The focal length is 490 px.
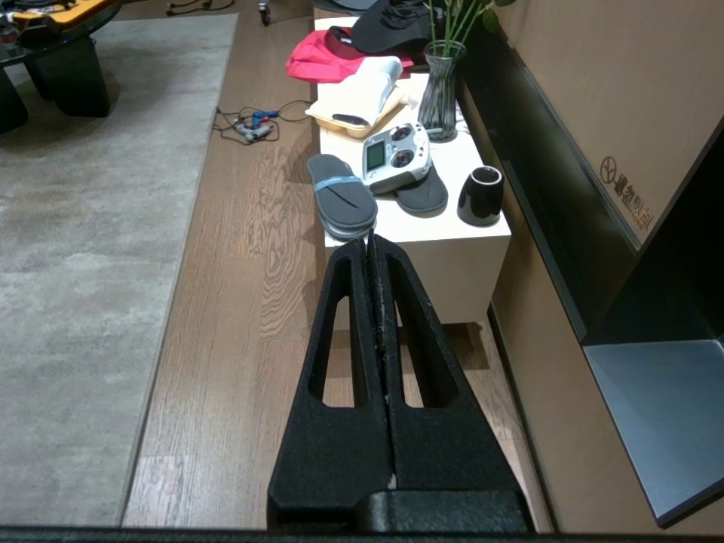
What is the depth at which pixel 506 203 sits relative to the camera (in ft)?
3.713

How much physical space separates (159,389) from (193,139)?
3.572 feet

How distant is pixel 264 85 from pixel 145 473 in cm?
170.8

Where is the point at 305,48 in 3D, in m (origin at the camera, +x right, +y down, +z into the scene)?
(-0.178, -0.685, 1.476)

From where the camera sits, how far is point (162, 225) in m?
1.564

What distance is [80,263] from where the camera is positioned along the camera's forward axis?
144.6 cm

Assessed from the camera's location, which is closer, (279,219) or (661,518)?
(661,518)

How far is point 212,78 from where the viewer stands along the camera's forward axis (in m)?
2.203

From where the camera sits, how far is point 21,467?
1.039 meters

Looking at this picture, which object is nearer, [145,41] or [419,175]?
[419,175]

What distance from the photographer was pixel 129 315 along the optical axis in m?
1.320

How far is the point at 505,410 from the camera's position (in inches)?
46.27

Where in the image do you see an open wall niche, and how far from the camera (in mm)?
[688, 400], 766 mm

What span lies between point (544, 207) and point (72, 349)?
1215 millimetres

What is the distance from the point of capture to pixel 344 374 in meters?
1.226

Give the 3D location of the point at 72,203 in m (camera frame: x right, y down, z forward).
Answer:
(-1.016, -0.241, 1.628)

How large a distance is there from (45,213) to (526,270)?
5.078ft

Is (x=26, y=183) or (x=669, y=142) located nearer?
(x=669, y=142)
